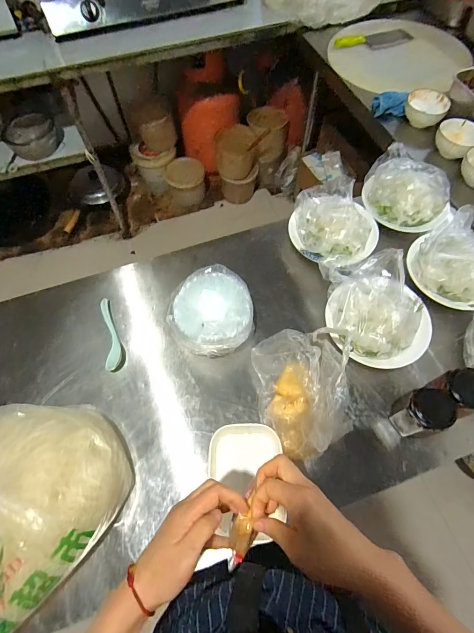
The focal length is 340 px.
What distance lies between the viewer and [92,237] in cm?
180.5

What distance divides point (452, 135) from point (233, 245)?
2.378ft

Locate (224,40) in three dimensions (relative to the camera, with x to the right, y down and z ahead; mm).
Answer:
(-46, -1013, 1242)

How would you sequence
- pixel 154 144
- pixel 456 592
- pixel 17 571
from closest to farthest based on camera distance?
pixel 17 571, pixel 456 592, pixel 154 144

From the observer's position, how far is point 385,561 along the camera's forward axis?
0.309 m

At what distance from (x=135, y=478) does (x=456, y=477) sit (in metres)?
1.215

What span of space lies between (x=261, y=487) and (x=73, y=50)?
1.617 m

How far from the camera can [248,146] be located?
1.723 metres

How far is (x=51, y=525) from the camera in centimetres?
44.9

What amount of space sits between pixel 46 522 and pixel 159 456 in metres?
0.185

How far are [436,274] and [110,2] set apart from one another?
1.429m

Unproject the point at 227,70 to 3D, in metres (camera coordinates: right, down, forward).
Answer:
(-0.045, -1.206, 1.659)

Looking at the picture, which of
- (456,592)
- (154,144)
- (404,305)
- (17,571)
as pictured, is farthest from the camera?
(154,144)

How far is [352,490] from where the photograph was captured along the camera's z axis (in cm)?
56.4

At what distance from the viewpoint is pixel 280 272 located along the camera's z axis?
2.511 feet

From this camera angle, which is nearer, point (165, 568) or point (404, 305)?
point (165, 568)

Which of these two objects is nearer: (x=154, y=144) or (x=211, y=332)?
(x=211, y=332)

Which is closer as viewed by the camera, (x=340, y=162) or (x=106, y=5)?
(x=106, y=5)

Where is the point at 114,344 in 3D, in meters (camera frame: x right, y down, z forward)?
(-0.246, 0.057, 0.682)

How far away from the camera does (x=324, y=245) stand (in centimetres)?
72.0

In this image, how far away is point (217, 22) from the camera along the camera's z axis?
1.364 metres

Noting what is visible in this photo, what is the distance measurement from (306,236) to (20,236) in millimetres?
1822

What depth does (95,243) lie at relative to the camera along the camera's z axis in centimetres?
178.5
